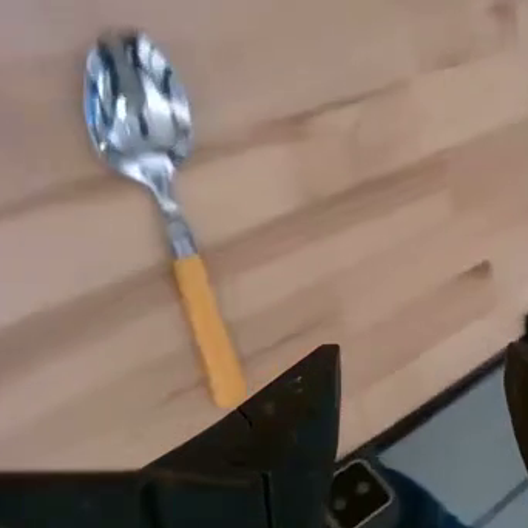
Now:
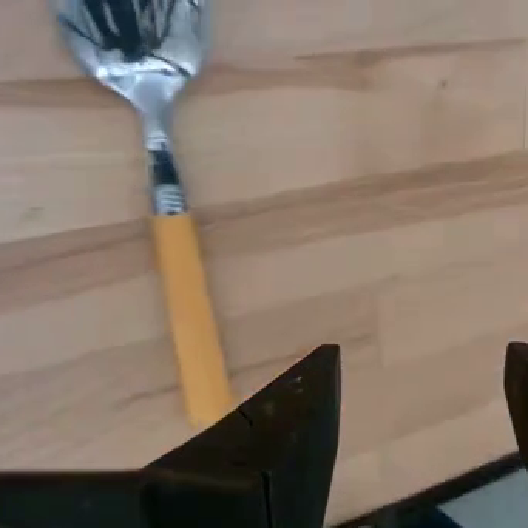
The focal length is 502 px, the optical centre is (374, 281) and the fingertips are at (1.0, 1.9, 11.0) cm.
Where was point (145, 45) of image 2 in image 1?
[148, 142]
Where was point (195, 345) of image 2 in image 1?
[214, 347]
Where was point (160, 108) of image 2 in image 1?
[165, 183]
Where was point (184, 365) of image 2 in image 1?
[208, 367]
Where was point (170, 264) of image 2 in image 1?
[189, 293]
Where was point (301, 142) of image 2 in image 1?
[264, 186]
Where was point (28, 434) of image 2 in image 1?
[98, 437]
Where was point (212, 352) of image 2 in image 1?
[227, 350]
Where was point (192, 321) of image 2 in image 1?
[209, 333]
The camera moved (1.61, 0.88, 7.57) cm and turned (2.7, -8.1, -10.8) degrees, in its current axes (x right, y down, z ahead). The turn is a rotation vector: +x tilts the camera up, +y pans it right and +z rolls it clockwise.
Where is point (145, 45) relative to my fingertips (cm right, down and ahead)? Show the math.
Match in image 1: (148, 142)
Lens distortion: small
Corrected for the turn = (148, 142) rotated by (-2.7, 8.1, 10.8) degrees = (256, 142)
Disparity in x = 256 - 145 = 111 px
Pixels from centre = 256 - 374 = -118 px
Depth = (focal length × move right - pixels from centre × move ahead) / disparity = (502 × 1.61 - (-118) × 7.57) / 111 = (808.22 - (-893.26)) / 111 = 1701.48 / 111 = 15.3 cm
Right of the camera ≈ -7.1 cm
Down from the camera ≈ -7.3 cm
From the fingertips = (right, down, depth) - fingertips = (-7.1, -7.3, 15.3) - (1.0, 1.9, 11.0) = (-8.1, -9.2, 4.3) cm
Would the fingertips close on that exact spot? no
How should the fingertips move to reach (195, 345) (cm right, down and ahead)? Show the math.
Match in image 1: (214, 347)
Lens distortion: small
Corrected for the turn = (214, 347) rotated by (-2.7, 8.1, 10.8) degrees = (277, 345)
Disparity in x = 277 - 195 = 82 px
Pixels from centre = 277 - 374 = -97 px
Depth = (focal length × move right - pixels from centre × move ahead) / disparity = (502 × 1.61 - (-97) × 7.57) / 82 = (808.22 - (-734.29)) / 82 = 1542.51 / 82 = 18.8 cm
Right of the camera = (x - centre x) × depth / focal length = (195 - 374) × 18.8 / 502 = -6.7 cm
Down from the camera = (y - centre y) × depth / focal length = (345 - 281) × 18.8 / 502 = 2.4 cm
From the fingertips = (right, down, depth) - fingertips = (-6.7, 2.4, 18.8) - (1.0, 1.9, 11.0) = (-7.7, 0.5, 7.8) cm
Would the fingertips close on that exact spot? no
